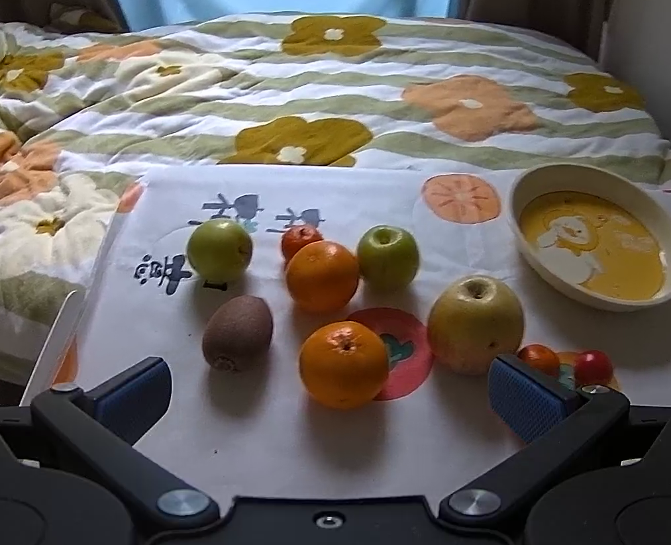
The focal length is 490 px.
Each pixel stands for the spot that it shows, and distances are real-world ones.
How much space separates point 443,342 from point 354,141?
61.2 centimetres

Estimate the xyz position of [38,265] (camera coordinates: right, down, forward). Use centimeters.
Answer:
(-45.9, -0.5, 66.8)

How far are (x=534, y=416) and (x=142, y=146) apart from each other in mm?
957

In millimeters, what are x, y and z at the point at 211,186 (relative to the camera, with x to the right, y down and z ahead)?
(-132, -91, 509)

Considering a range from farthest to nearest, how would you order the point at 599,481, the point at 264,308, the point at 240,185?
1. the point at 240,185
2. the point at 264,308
3. the point at 599,481

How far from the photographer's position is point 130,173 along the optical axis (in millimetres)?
850

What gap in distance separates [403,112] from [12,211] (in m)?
0.786

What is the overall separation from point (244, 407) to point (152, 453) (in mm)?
74

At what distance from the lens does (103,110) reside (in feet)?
3.277

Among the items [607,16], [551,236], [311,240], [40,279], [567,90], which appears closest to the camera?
[311,240]

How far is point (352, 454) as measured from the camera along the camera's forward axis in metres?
0.316

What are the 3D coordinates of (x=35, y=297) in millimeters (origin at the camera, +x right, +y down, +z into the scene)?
(-445, 42, 638)

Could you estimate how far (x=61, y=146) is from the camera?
3.023ft

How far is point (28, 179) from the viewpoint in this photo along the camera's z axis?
2.760 feet

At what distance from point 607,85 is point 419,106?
1.801 feet

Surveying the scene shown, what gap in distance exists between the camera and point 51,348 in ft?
1.063

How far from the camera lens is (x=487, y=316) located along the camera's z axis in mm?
325

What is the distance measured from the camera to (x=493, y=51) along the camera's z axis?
116.2 centimetres

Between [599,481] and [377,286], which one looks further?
[377,286]

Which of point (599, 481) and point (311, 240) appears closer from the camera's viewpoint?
point (599, 481)

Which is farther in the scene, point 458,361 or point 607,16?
point 607,16

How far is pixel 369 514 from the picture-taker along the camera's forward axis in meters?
0.063
